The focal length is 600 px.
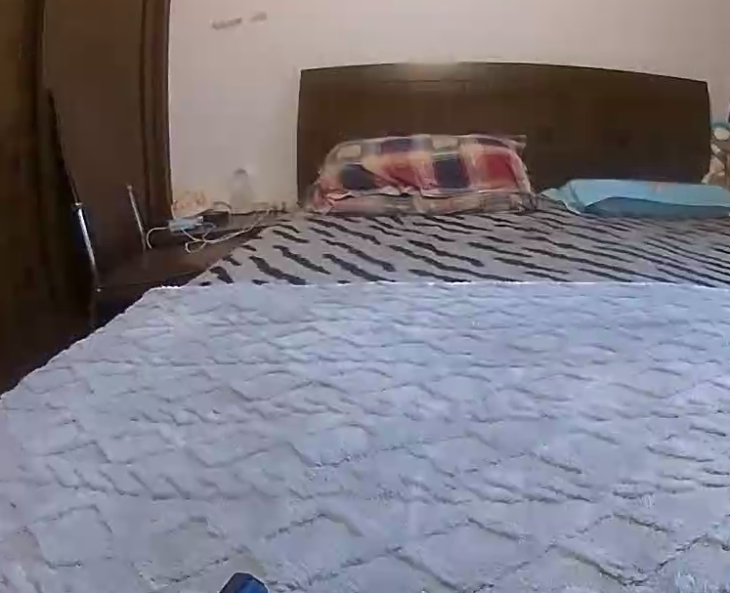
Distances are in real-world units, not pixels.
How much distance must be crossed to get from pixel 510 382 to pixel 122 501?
378 millimetres

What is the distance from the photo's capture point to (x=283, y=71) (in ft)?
7.03

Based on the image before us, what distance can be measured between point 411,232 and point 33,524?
1.24 m

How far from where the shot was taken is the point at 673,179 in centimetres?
197.2

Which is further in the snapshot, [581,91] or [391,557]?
[581,91]

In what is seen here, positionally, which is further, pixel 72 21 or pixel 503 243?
pixel 72 21

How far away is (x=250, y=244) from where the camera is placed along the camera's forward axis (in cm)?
146.6

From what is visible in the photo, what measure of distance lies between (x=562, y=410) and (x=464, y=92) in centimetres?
173.4

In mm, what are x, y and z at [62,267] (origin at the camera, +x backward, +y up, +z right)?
(-1600, 120, -888)

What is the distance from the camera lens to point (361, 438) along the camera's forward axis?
48.7cm

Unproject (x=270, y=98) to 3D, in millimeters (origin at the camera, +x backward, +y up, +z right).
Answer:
(-2171, 742, -381)

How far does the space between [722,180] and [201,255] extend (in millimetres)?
1747

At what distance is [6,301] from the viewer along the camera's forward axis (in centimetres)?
139.7

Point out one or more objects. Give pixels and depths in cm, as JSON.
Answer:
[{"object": "checked red-and-blue pillow", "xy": [419, 168], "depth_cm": 175.5}, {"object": "teal pillow", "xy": [644, 197], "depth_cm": 162.6}, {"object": "dark wooden headboard", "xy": [504, 105], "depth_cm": 201.8}, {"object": "grey blanket", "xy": [518, 501], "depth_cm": 38.4}, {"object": "black-and-white striped sheet", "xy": [518, 253], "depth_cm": 120.0}]

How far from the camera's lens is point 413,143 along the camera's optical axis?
5.998 ft

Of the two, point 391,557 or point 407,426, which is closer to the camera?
point 391,557

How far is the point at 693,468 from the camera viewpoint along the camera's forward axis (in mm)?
393

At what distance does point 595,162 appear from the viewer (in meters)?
2.00
